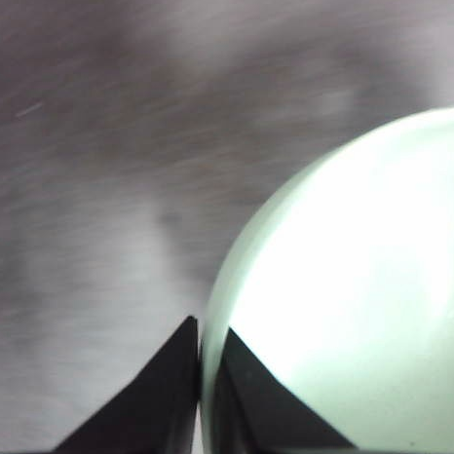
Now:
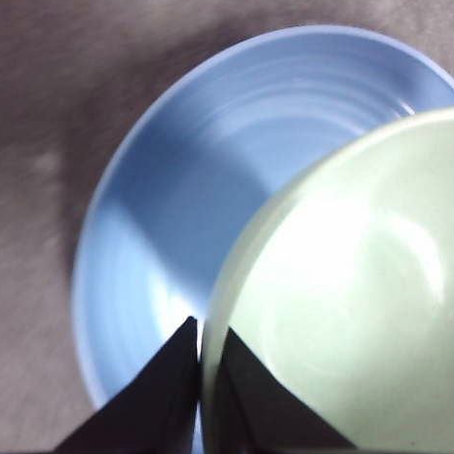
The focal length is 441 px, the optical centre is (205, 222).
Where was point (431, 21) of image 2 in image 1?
out of view
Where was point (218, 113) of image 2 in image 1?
out of view
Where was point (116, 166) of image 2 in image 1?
out of view
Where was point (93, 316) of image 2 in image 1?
out of view
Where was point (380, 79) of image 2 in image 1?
out of view
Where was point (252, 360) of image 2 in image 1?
on the gripper
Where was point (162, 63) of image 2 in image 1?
out of view
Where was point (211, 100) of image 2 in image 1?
out of view
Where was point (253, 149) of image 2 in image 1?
out of view
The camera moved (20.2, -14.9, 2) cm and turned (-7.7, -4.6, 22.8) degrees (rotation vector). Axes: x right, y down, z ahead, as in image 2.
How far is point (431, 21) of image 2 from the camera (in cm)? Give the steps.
Same point in image 1: out of view, so can't triangulate
Depth by eye ≈ 20.9 cm
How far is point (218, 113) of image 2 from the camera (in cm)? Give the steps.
Same point in image 1: out of view, so can't triangulate
Depth by eye ≈ 17.8 cm
